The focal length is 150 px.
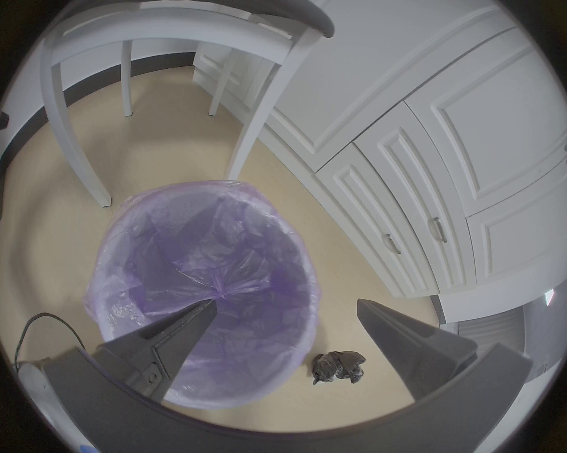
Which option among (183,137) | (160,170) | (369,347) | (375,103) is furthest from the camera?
(369,347)

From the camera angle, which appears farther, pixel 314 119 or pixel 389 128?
pixel 314 119

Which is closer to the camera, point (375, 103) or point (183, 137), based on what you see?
point (375, 103)

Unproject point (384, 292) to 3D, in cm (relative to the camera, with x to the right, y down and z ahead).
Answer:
(52.3, 33.6, 66.5)

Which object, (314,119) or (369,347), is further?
(369,347)

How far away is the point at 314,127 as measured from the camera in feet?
1.40

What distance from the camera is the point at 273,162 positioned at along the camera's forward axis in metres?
0.57

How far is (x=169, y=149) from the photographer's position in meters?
0.37

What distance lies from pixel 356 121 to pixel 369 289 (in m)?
0.66

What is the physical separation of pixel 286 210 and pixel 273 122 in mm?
322

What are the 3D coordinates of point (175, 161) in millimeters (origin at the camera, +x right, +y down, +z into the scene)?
(-315, -192, 370)

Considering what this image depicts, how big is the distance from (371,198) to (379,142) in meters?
0.19

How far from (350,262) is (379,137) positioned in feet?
1.55

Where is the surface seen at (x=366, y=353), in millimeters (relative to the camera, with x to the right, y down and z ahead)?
(355, 535, 482)

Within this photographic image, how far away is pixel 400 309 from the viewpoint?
709mm

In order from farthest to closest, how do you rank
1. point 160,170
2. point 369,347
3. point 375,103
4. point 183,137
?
point 369,347 > point 183,137 > point 160,170 > point 375,103

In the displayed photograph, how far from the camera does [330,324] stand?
0.45m

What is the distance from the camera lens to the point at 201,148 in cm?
42.8

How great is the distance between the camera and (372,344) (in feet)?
1.68

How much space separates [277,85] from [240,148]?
14.2 centimetres

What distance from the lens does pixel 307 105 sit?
0.39 m

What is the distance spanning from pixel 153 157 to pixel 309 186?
55.1 cm

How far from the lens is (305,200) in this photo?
1.927 ft
